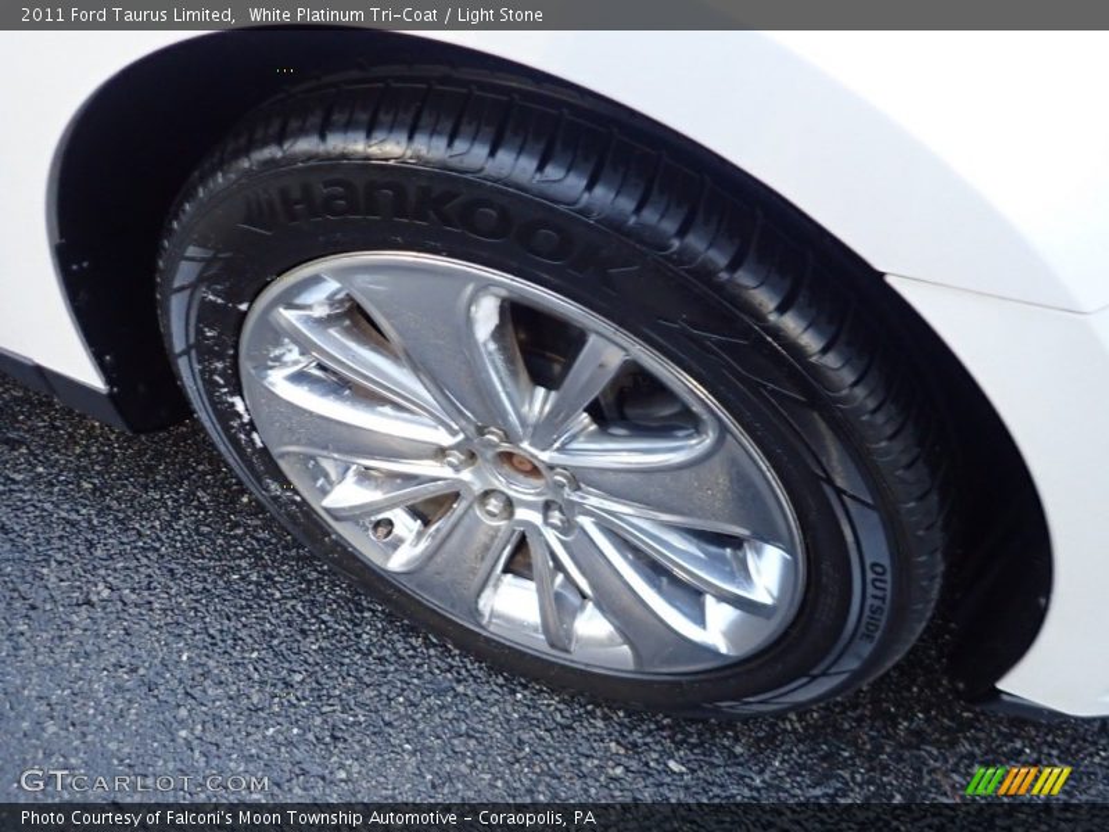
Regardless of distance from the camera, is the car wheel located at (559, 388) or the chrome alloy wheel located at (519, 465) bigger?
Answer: The car wheel
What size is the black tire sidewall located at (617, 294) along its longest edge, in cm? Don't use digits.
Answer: Sixty-one centimetres
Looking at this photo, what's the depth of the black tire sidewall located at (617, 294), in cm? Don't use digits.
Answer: One hundred twenty centimetres
